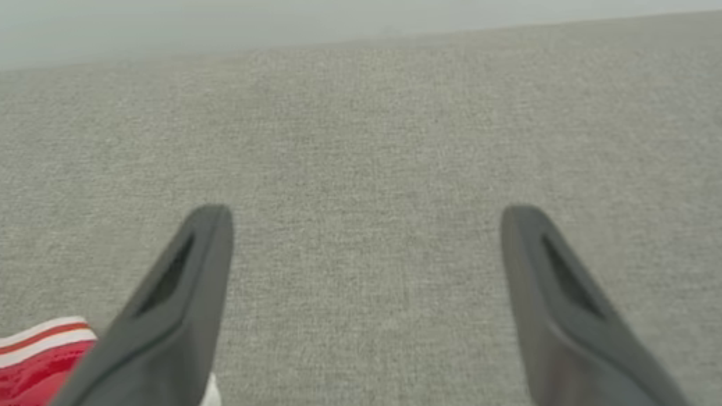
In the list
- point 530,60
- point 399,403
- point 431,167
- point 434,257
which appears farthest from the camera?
point 530,60

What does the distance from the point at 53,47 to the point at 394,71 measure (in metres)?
0.42

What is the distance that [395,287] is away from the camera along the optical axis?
0.27 metres

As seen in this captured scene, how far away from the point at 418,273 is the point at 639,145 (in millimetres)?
136

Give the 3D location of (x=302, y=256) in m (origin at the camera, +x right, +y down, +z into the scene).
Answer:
(-0.024, 0.022, 0.284)

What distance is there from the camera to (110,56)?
0.67 meters

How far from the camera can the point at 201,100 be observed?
1.307 feet

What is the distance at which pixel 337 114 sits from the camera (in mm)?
368

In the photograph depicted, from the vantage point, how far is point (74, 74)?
17.98 inches

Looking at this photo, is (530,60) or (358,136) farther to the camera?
(530,60)

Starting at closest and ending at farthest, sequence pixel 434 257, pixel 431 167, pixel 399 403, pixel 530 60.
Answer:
pixel 399 403, pixel 434 257, pixel 431 167, pixel 530 60

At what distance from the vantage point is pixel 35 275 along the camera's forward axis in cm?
29.0

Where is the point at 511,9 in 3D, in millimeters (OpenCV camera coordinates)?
(140, -182, 632)

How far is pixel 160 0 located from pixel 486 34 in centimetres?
33.4

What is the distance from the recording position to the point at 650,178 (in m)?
0.31

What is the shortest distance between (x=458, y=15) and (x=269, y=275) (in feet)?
1.42

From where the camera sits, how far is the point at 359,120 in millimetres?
361

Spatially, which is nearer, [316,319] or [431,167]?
[316,319]

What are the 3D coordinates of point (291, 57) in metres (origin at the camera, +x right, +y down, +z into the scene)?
(-0.046, -0.097, 0.448)

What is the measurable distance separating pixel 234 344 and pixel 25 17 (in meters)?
0.53

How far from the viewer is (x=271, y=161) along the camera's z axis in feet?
1.11

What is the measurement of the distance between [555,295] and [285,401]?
0.16 metres

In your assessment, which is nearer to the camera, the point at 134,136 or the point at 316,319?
the point at 316,319
